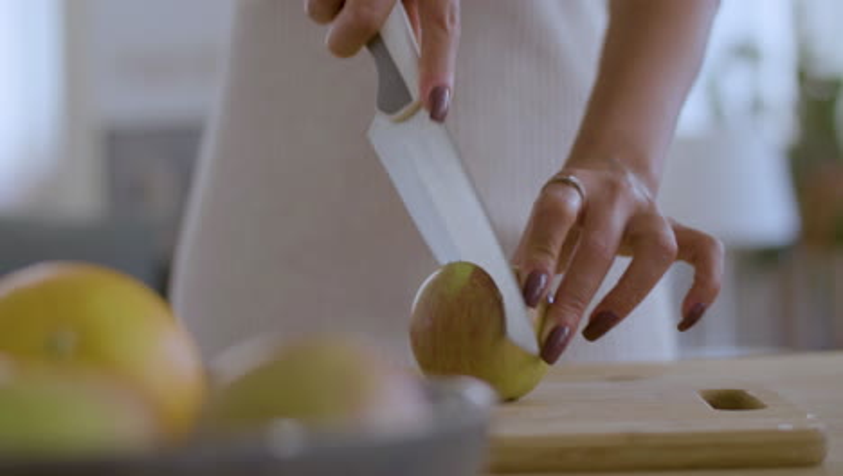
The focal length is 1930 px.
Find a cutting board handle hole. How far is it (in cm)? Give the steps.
Position in the image: (732, 399)
Opposite edges: (699, 395), (766, 406)
Size in the image = √((766 - 699)² + (406 - 395)²) = 68 px
True size ≈ 3.6 cm
Depth = focal length × true size / size in the image = 1930 × 3.6 / 68 = 102.2 cm
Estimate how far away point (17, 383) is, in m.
0.62
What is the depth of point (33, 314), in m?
0.69
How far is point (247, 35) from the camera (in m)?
1.34
